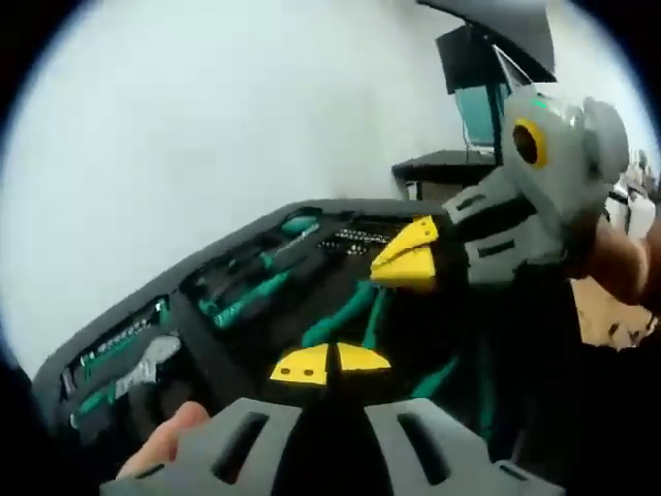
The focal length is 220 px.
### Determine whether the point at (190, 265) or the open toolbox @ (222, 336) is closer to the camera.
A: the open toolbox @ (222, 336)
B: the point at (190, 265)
A

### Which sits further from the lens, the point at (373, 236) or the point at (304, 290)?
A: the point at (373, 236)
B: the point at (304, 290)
A

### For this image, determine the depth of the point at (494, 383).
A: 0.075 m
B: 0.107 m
A

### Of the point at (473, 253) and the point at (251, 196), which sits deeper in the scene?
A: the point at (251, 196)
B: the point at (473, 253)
A

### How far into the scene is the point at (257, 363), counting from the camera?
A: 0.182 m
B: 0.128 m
B

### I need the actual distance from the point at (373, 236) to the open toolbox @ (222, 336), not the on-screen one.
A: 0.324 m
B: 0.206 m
B

